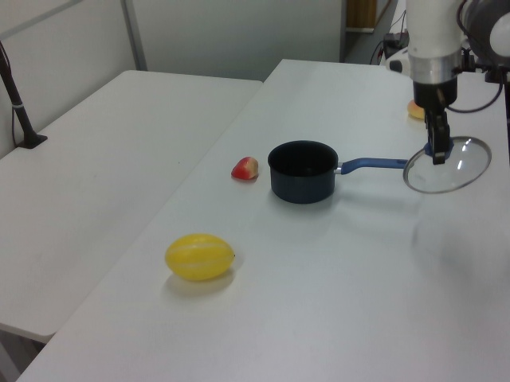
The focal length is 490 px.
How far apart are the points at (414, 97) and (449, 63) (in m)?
0.10
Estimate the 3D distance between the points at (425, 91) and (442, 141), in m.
0.10
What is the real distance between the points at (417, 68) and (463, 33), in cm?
8.7
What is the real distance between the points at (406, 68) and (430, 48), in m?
0.07
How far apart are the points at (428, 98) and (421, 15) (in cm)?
15.3
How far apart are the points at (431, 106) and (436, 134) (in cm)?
5.1
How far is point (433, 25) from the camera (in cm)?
77.4
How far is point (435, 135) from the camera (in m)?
0.87
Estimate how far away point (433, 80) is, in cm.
83.3
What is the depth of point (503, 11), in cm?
67.9
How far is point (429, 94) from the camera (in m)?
0.86
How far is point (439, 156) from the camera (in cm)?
92.7
